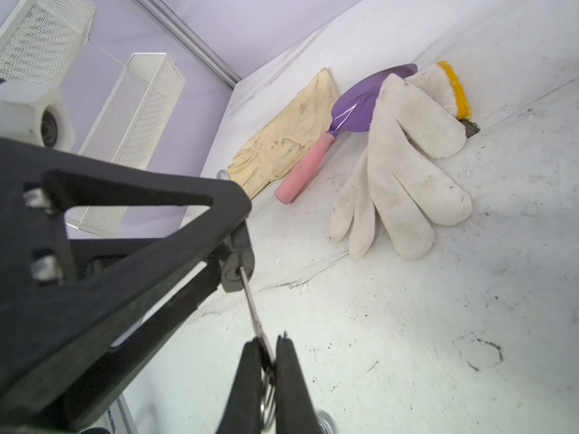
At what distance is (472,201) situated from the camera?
214mm

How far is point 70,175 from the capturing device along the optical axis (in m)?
0.071

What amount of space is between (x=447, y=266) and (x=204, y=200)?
0.194 metres

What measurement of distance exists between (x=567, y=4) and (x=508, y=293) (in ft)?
0.738

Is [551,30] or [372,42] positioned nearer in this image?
[551,30]

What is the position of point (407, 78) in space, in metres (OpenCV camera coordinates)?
(0.120, -0.135, 0.272)

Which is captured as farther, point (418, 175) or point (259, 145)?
point (259, 145)

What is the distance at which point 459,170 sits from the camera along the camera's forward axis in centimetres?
22.8

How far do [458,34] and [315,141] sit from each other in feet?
0.583

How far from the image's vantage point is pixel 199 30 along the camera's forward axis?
592 mm

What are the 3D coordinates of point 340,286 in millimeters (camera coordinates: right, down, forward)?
(48, 63, 260)

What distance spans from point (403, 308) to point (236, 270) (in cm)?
16.7

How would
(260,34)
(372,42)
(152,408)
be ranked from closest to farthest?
(372,42) < (152,408) < (260,34)

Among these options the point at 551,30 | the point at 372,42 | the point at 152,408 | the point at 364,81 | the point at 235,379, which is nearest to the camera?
the point at 235,379

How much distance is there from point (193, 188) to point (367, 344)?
7.80 inches

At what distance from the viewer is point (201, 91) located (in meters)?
0.649

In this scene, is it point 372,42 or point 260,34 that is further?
point 260,34

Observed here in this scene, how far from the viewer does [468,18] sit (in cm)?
27.6

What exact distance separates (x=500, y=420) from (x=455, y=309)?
58mm

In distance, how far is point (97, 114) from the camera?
1.565 feet

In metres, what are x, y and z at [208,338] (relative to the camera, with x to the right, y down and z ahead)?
(-0.118, 0.161, 0.362)

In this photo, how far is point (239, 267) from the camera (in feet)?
0.332

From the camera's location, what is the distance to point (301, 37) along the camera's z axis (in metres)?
0.542
